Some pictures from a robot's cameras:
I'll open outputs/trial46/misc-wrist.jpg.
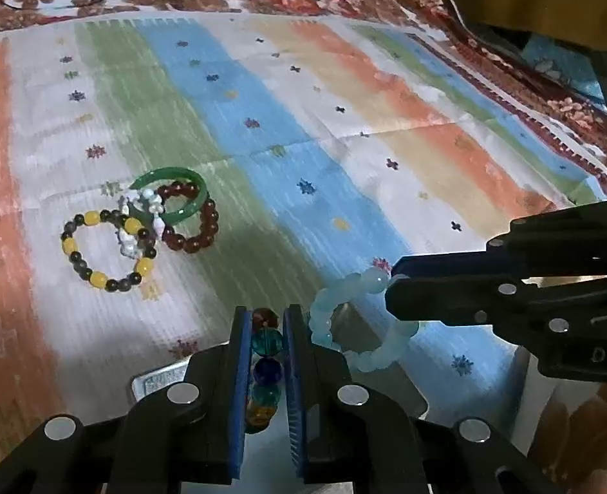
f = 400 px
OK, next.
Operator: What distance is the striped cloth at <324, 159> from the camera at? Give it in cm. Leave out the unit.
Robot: 45.5
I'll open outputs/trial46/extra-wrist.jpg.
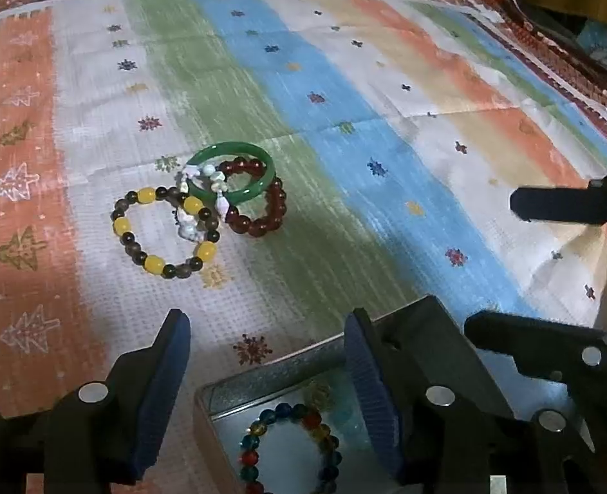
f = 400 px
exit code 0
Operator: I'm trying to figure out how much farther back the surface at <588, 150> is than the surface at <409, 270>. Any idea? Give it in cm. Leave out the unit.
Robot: 26.3
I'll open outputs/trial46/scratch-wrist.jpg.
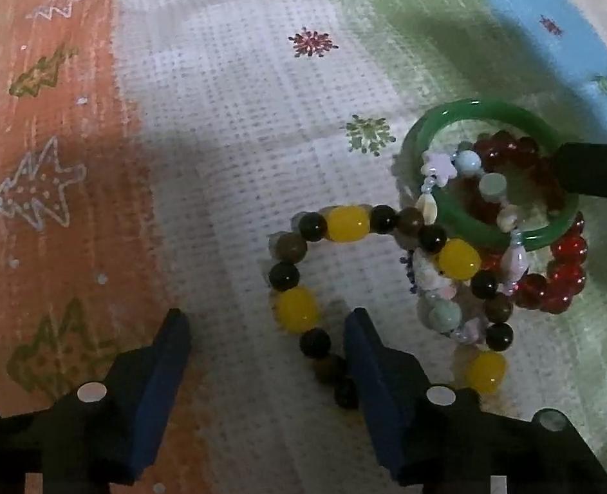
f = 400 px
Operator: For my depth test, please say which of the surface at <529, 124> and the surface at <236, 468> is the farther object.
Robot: surface at <529, 124>
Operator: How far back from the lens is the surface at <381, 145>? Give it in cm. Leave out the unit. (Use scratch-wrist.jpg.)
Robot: 15.3
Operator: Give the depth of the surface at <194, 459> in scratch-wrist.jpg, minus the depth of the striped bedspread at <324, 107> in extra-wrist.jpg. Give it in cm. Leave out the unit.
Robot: -31.6
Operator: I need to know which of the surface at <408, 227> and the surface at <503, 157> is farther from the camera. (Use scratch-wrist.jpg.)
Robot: surface at <503, 157>
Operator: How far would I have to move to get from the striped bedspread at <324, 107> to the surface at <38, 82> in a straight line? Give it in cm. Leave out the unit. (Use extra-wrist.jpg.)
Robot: 32.7
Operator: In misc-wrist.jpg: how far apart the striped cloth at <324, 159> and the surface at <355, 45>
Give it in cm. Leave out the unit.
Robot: 45.2
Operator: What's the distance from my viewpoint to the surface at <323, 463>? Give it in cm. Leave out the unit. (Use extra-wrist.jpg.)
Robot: 20.9
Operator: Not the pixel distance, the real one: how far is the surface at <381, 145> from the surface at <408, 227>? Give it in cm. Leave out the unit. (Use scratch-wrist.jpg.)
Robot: 4.1
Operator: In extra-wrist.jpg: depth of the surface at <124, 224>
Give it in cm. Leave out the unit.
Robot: 26.8
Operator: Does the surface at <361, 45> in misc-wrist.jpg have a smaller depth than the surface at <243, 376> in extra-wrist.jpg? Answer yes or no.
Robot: No
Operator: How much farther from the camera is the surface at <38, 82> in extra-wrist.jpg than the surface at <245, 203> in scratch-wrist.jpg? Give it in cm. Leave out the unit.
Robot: 19.9
